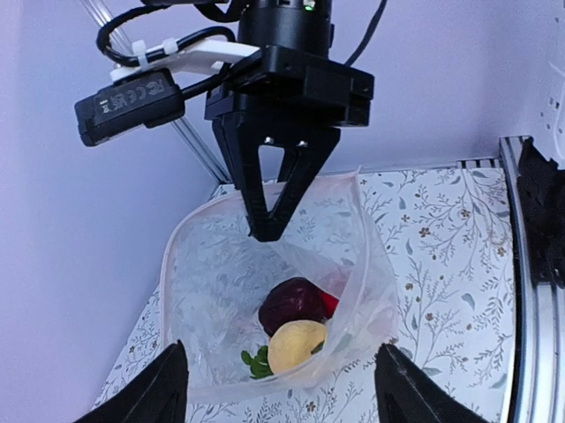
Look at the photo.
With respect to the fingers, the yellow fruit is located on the right.
